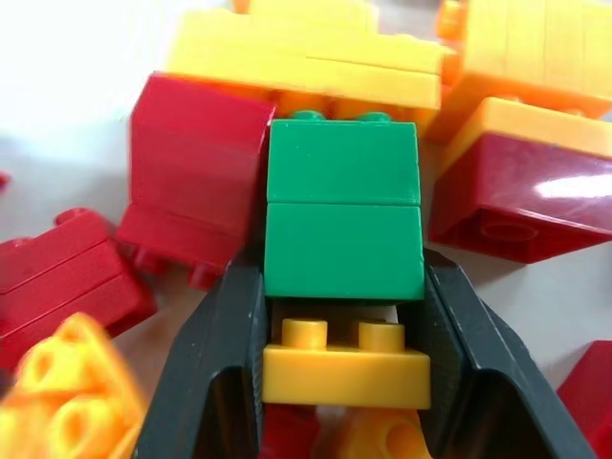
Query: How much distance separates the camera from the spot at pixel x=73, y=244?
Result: Approx. 9.3 cm.
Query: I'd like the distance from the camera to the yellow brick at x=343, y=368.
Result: Approx. 6.8 cm.
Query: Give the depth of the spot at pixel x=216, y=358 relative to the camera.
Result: Approx. 5.8 cm.
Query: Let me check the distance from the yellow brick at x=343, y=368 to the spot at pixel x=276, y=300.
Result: Approx. 2.1 cm.
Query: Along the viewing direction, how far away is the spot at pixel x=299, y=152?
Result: Approx. 8.1 cm.
